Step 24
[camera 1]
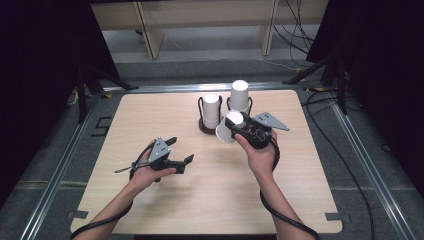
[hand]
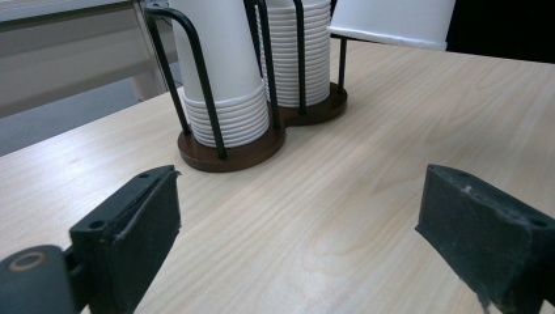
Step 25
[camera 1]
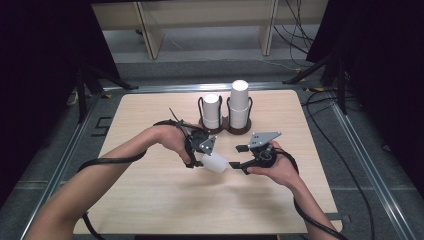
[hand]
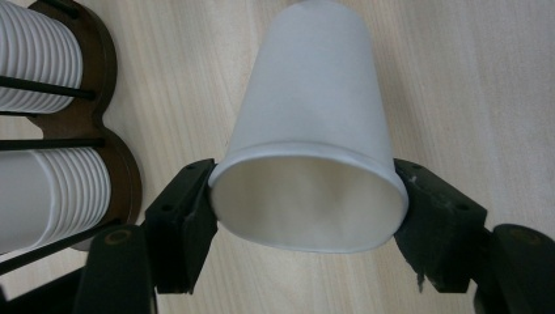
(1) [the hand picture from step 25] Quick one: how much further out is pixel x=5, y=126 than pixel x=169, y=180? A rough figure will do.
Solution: About 4 cm
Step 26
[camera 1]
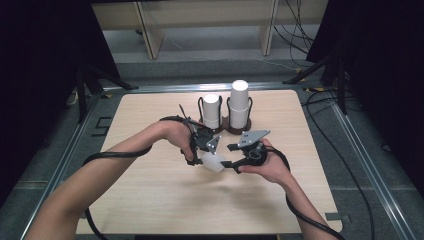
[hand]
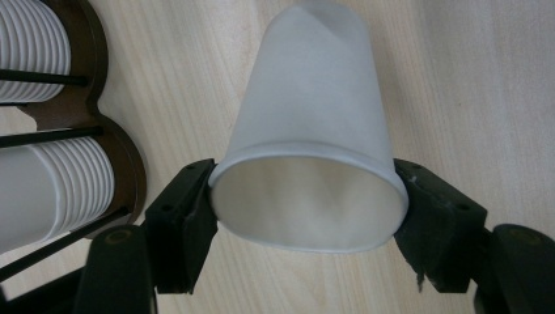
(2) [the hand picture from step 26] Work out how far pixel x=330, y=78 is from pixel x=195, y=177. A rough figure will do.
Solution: About 5 cm
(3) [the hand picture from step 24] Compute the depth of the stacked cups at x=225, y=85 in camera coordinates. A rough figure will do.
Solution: About 23 cm
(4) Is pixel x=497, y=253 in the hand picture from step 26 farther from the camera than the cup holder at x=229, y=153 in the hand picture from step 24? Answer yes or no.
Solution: No
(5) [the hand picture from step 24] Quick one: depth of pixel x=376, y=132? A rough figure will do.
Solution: About 28 cm
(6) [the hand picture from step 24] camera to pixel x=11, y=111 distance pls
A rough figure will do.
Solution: About 127 cm
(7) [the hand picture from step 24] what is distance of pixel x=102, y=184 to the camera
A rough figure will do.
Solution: About 24 cm
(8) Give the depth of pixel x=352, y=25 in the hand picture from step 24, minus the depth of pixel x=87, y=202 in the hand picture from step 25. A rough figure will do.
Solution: -4 cm
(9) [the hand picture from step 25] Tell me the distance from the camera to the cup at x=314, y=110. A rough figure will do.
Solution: About 7 cm
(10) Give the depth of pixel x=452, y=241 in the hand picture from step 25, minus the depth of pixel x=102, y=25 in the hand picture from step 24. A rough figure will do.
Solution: -125 cm
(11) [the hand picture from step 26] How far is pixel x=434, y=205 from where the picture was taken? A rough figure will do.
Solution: About 6 cm
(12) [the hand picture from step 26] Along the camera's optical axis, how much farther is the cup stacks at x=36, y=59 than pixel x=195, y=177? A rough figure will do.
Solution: About 11 cm
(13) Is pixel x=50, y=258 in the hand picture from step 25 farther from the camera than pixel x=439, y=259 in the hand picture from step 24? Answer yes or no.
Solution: Yes
